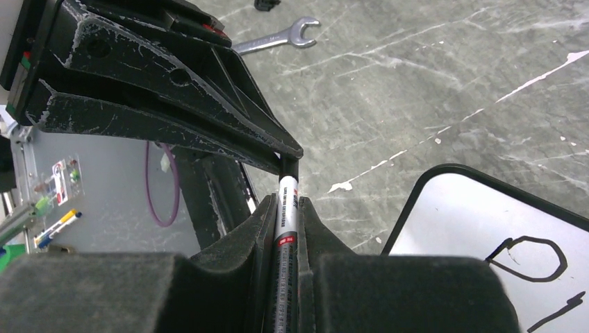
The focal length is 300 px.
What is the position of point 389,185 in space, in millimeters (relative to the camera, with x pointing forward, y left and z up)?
(383, -114, -26)

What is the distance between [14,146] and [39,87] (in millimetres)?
888

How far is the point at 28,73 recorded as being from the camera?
114 millimetres

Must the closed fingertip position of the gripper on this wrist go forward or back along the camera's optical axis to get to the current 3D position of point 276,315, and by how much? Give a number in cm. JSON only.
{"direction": "back", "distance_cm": 6.4}

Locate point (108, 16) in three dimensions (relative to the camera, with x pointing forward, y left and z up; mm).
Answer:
(112, 72, 56)

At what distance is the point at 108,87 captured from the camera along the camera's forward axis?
0.423 ft

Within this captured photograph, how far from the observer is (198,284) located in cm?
4.1

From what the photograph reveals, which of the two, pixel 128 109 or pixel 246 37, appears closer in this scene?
pixel 128 109

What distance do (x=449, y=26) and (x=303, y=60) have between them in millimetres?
201

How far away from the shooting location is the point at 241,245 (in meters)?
0.085

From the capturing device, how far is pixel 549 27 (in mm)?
337

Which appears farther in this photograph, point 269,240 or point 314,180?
point 314,180

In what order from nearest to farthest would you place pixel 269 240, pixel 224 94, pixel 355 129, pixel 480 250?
1. pixel 269 240
2. pixel 224 94
3. pixel 480 250
4. pixel 355 129

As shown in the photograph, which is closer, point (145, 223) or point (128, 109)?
point (128, 109)

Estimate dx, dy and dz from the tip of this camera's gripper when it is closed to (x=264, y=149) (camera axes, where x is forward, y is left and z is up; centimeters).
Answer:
(2.8, 1.5, 2.8)

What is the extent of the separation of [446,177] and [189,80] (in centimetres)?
16.6

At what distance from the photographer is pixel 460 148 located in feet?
1.168

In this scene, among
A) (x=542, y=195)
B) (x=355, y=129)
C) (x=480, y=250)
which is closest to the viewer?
(x=480, y=250)

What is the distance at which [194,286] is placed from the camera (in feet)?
0.131

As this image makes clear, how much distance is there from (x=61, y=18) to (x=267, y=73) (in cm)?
38.9

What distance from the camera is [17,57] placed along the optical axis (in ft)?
0.377

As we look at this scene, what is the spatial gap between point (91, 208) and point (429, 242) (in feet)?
2.111

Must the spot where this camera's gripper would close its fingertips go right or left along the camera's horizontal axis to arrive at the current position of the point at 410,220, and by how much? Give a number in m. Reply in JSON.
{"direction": "right", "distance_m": 0.088}

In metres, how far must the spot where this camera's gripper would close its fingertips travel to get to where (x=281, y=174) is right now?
0.022

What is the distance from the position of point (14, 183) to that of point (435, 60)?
0.991m

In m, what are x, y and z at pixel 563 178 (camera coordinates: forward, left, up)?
(0.314, -0.278, -0.014)

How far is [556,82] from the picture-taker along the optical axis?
12.88 inches
